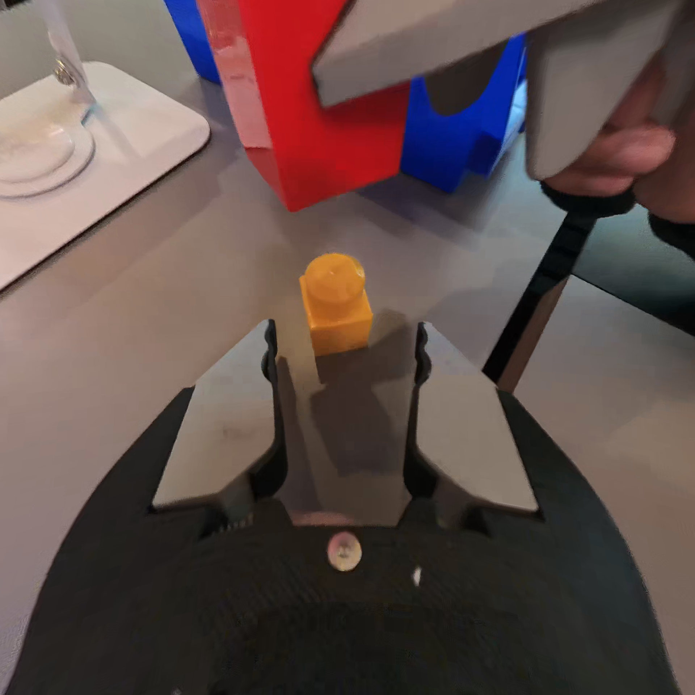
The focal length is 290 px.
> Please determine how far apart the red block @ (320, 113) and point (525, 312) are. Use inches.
Approximately 7.4 inches.
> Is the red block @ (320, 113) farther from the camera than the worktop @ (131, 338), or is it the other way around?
The worktop.
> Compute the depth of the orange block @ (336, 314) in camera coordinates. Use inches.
Approximately 5.3 inches.
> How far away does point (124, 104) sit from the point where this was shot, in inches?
Approximately 9.7 inches.
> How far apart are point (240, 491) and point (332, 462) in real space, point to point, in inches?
Approximately 3.6 inches.
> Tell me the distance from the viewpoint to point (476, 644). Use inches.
Approximately 1.6 inches.
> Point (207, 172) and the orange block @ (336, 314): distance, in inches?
Approximately 7.2 inches.
